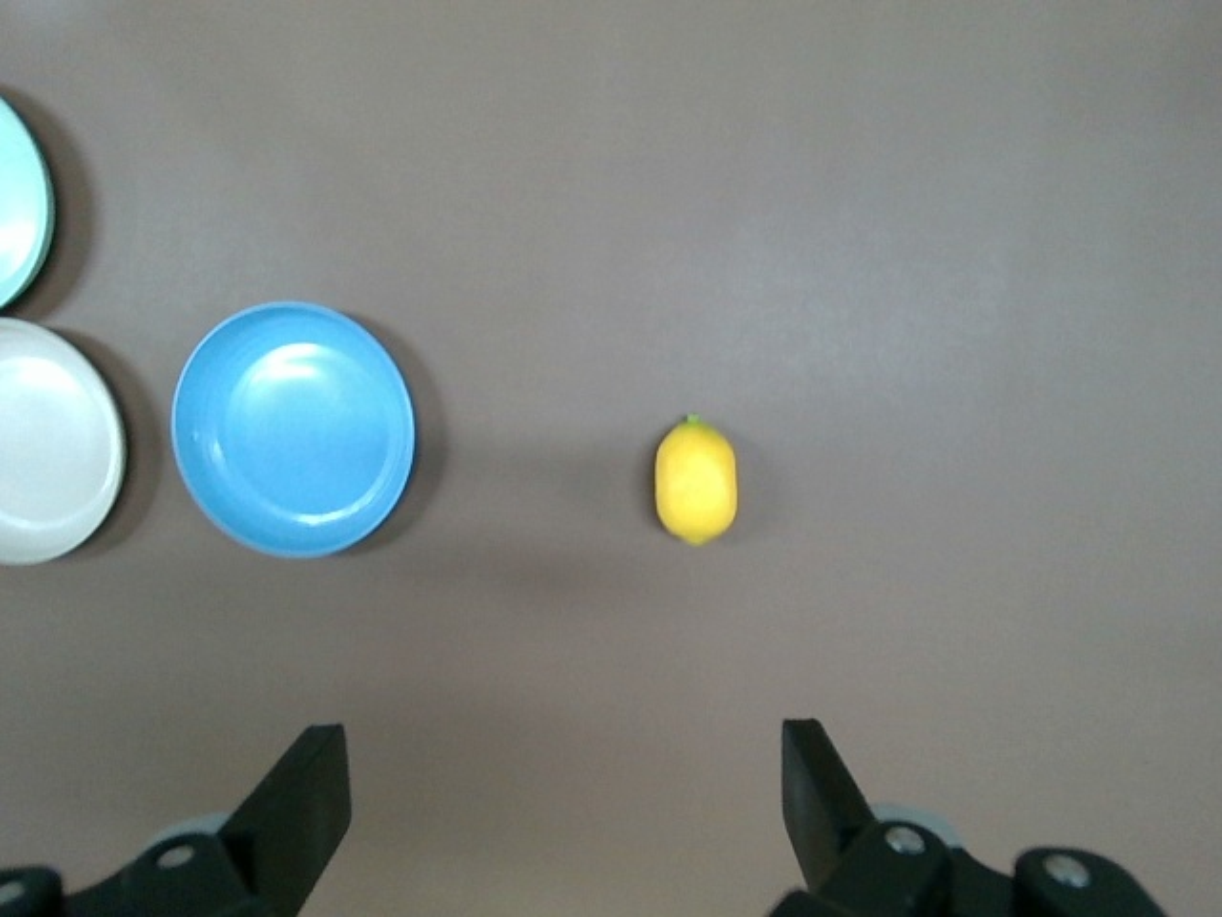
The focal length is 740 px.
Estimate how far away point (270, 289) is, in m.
0.59
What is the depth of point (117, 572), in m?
0.63
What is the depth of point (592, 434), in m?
0.57
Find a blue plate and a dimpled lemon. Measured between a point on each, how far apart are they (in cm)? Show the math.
Blue plate: at (294, 421), depth ~ 58.6 cm
Dimpled lemon: at (694, 467), depth ~ 50.5 cm
Gap across the image ~ 31.1 cm
Depth gap = 58.6 - 50.5 = 8.1 cm
Distance = sqrt(gap across the image**2 + depth gap**2) = sqrt(31.1**2 + 8.1**2) = 32.1 cm
